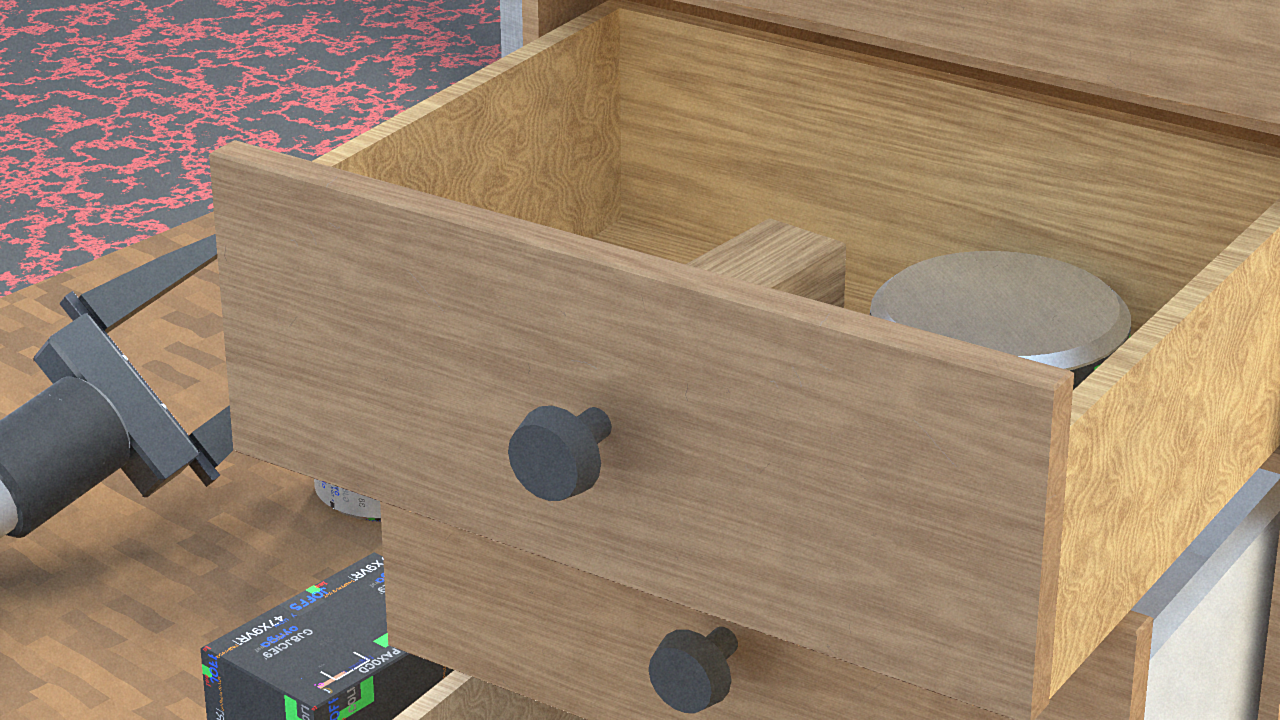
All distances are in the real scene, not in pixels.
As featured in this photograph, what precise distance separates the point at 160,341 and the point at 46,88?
107.56 inches

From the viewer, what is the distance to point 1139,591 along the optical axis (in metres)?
0.84

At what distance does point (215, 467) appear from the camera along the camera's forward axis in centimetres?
155.2

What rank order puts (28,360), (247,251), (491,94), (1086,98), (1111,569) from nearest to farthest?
(1111,569), (247,251), (491,94), (1086,98), (28,360)

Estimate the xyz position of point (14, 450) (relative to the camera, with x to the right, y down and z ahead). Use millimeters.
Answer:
(-325, 47, 1475)

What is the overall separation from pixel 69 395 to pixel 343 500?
16.1 cm

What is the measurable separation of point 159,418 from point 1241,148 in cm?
77.6

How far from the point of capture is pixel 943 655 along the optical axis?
786 mm

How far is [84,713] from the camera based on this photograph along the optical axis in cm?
140.6

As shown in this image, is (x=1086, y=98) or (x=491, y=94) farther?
(x=1086, y=98)

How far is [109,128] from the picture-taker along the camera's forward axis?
424.9cm

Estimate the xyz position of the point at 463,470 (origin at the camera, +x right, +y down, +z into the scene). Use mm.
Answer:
(-54, 34, 862)

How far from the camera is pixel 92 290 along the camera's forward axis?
1.55 m

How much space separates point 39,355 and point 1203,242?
0.79 m

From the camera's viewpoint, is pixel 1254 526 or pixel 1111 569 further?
pixel 1254 526

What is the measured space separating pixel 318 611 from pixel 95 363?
43.4 cm

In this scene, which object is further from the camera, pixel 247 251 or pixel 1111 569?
pixel 247 251

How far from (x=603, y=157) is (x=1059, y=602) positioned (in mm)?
328

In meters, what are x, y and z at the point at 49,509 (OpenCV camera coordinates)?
(-0.310, 0.078, 1.489)

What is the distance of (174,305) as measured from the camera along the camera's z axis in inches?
71.03

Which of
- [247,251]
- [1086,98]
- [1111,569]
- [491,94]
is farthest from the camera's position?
[1086,98]

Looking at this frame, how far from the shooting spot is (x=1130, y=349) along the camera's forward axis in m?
0.79

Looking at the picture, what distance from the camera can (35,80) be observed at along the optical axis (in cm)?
441.8
